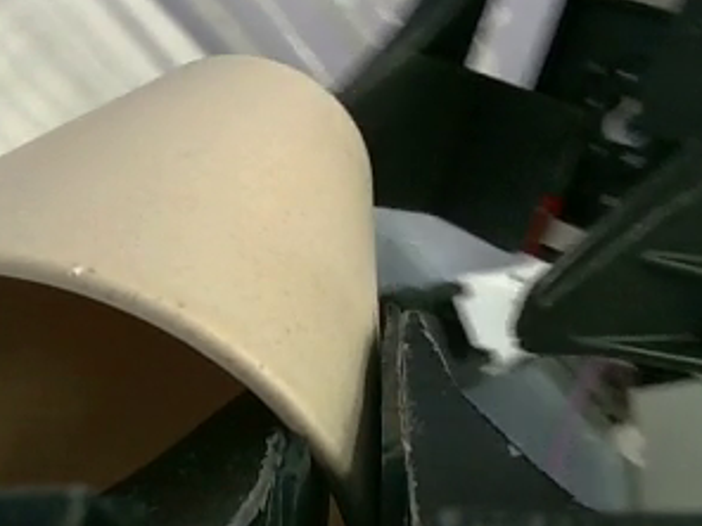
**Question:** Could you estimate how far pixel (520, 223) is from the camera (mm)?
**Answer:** 286 mm

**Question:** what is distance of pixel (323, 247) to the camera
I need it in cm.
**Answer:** 14 cm

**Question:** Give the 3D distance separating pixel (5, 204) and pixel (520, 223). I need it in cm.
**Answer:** 20 cm

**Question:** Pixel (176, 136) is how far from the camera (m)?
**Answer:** 0.14 m

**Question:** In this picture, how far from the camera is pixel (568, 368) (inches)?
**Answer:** 44 in

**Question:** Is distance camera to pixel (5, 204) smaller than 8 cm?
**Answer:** no

